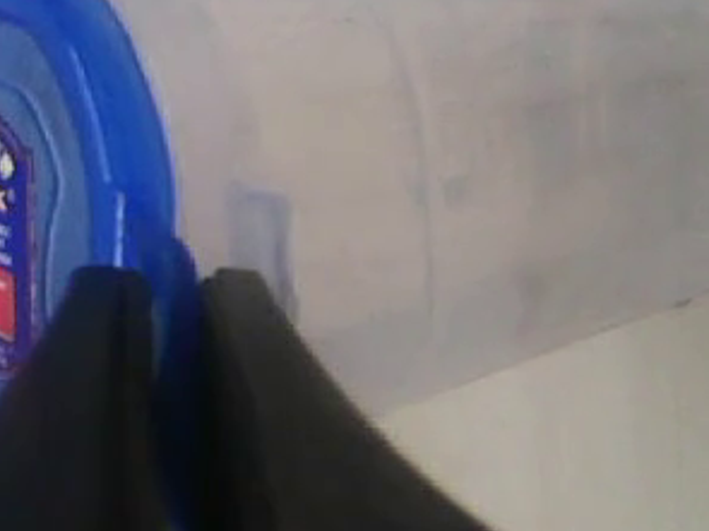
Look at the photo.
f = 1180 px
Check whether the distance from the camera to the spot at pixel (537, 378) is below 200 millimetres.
nope

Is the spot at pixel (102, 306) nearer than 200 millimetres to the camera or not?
yep

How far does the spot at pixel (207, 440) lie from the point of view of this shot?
94 millimetres

